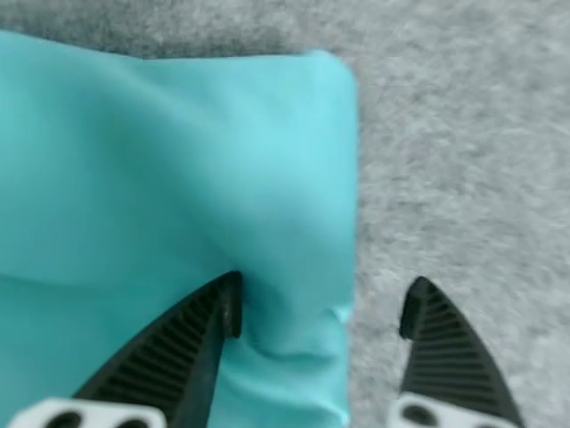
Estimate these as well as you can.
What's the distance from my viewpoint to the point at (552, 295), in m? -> 0.15
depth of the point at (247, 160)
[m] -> 0.14
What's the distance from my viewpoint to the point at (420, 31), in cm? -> 16
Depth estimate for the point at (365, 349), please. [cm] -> 15
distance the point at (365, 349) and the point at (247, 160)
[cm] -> 8
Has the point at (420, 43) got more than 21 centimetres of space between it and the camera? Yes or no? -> no
